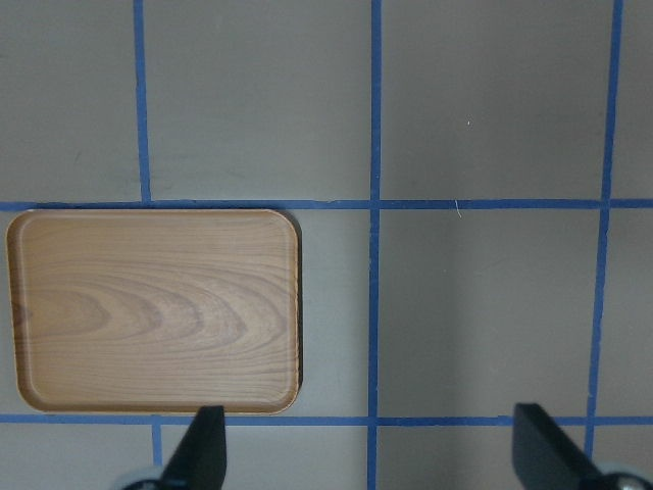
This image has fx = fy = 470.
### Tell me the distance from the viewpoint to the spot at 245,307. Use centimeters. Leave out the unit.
51.1

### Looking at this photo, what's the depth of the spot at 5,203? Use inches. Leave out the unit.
19.8

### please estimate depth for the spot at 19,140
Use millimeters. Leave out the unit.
496

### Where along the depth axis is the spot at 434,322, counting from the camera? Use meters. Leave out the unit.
0.512

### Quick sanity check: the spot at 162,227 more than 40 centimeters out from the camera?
yes

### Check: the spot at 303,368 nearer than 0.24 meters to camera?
no

